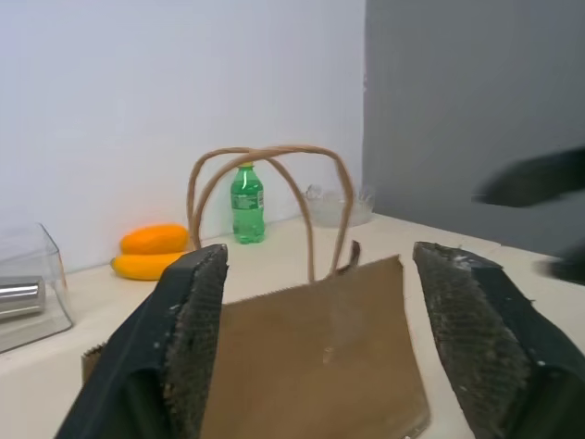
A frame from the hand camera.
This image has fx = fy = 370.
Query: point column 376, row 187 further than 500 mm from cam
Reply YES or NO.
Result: YES
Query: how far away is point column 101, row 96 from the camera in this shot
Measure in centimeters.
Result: It's roughly 56.3 cm from the lens.
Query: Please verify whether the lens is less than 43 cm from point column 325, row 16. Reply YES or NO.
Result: NO
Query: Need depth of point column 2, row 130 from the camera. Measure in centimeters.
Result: The depth is 49.7 cm.
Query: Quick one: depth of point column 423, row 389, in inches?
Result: Depth: 10.1 in.
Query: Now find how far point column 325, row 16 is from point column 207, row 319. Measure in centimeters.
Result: 85.8 cm or so.
